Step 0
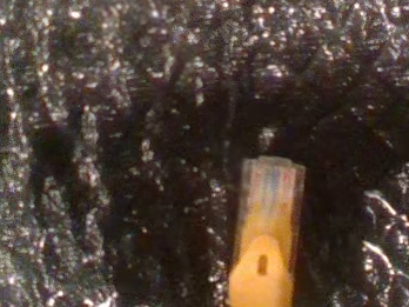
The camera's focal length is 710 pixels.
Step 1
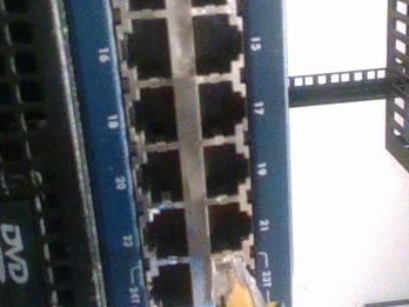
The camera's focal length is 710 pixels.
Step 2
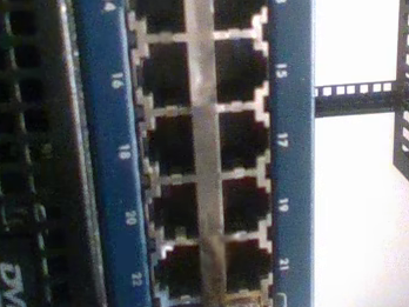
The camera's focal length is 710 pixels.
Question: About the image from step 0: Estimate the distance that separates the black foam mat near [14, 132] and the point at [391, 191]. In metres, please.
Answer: 0.073 m

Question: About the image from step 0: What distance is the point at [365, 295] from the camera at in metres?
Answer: 0.147 m

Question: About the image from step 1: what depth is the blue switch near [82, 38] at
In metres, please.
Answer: 0.147 m

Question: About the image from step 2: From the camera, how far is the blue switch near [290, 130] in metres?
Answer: 0.144 m

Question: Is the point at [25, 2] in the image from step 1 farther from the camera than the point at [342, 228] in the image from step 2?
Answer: no

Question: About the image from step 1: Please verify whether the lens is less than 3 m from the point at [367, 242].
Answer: no

